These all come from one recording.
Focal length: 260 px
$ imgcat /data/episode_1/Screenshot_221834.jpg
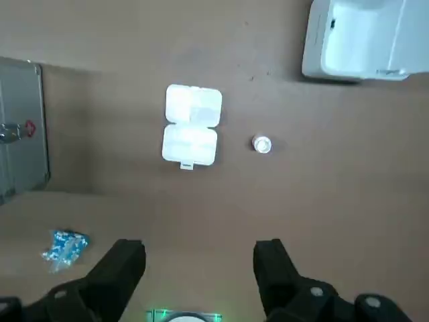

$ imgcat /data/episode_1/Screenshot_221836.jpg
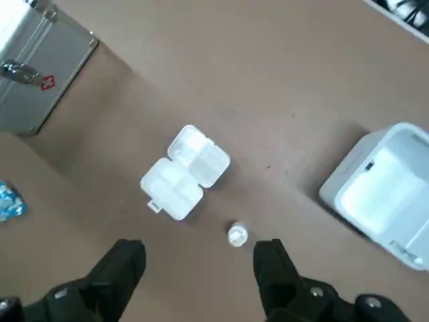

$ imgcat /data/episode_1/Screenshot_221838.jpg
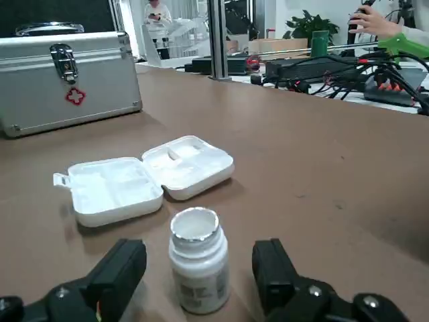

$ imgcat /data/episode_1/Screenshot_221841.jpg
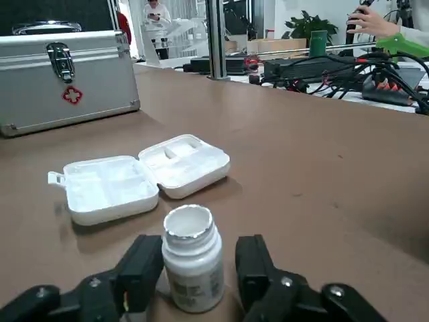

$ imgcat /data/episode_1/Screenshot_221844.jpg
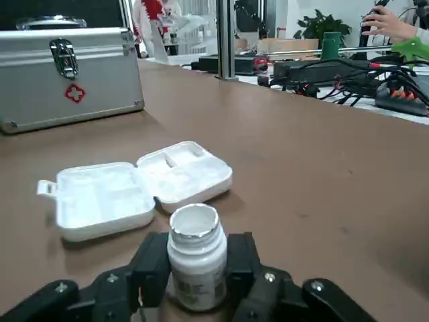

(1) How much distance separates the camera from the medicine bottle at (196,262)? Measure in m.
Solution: 0.122
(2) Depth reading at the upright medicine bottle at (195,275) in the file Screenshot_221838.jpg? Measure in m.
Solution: 0.131
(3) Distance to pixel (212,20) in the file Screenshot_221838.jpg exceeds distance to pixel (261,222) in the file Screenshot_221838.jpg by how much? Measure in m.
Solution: 0.544
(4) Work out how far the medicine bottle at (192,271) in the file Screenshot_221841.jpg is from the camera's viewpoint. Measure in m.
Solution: 0.129
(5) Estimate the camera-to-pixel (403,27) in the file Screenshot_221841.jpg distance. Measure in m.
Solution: 1.083
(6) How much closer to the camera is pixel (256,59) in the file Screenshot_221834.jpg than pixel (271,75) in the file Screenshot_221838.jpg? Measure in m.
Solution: 0.248
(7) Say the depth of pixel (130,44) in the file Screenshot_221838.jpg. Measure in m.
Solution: 0.499
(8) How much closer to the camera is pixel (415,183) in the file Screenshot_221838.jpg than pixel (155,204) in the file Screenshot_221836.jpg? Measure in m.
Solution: 0.228
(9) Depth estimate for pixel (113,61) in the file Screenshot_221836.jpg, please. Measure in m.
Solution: 0.523
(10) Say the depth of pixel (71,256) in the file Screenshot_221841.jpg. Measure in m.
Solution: 0.192
